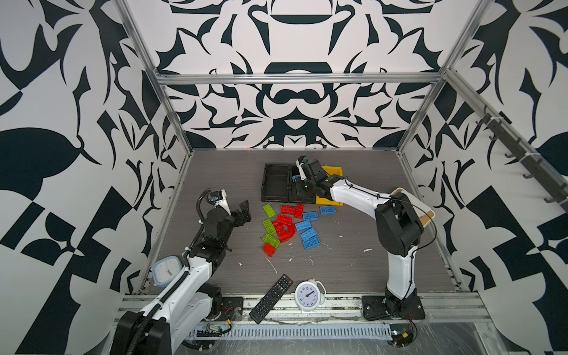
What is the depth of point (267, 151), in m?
1.281
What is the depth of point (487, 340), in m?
0.707
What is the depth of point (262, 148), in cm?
128.5
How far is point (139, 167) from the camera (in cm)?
87.3
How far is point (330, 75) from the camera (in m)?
0.965
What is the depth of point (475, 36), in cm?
81.3
